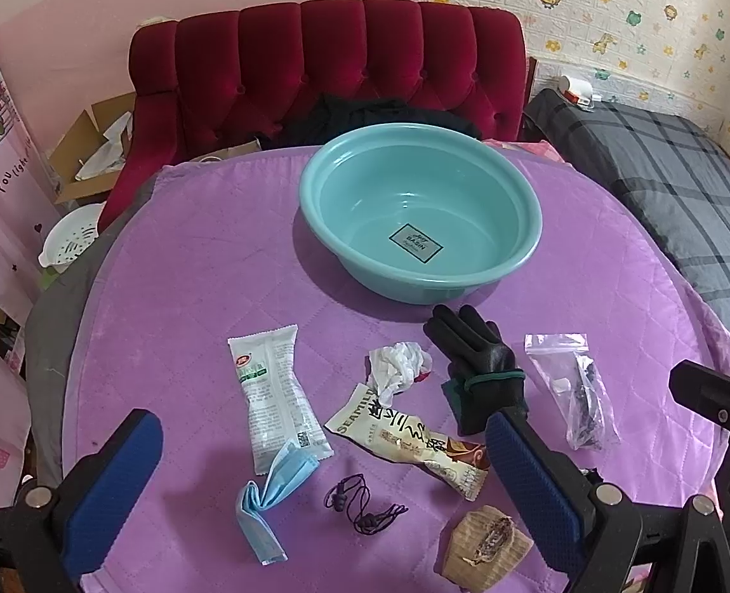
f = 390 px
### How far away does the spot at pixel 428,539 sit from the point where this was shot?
approx. 29.8 centimetres

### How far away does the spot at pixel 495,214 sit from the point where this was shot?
approx. 47.5 centimetres

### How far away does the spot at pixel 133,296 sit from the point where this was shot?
approx. 41.5 centimetres

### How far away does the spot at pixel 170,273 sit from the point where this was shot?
approx. 44.0 centimetres

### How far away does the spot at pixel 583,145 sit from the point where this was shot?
approx. 108.6 centimetres

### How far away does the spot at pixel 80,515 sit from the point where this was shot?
approx. 5.6 centimetres

